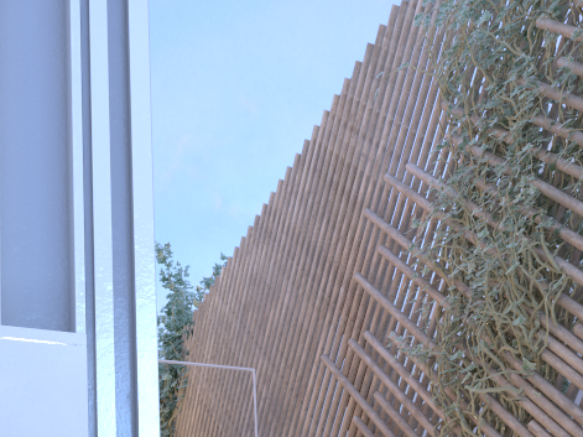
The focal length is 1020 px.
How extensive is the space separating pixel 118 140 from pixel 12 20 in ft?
0.61

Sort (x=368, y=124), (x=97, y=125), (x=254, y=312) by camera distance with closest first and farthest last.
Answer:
(x=97, y=125) < (x=368, y=124) < (x=254, y=312)

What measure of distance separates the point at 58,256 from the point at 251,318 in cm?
485

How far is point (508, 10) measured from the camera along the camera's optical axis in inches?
154

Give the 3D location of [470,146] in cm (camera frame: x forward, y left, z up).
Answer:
(394, -61, 22)

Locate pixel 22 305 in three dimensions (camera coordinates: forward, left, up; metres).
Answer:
(1.13, 0.28, -0.08)

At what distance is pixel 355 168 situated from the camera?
5027 mm

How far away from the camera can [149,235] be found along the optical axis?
44.6 inches

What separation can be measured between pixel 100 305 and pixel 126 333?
0.13 feet

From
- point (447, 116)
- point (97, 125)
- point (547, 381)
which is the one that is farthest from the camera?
point (447, 116)

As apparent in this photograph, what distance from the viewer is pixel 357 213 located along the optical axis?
4.91 metres

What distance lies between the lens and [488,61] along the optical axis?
3.86 meters

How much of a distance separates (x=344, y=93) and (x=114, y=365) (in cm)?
429

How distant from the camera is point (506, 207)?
3583mm

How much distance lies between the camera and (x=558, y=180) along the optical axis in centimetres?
352

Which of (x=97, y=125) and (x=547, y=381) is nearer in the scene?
(x=97, y=125)

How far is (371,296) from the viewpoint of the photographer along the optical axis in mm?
4587

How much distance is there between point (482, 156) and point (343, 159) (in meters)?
1.39

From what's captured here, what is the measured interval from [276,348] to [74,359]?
4.54 m

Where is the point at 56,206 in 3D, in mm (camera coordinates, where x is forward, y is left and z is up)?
(1200, 248, 10)

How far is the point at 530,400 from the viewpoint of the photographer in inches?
129

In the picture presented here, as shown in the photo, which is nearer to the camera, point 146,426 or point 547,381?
point 146,426

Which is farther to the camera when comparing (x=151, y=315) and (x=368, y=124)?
(x=368, y=124)
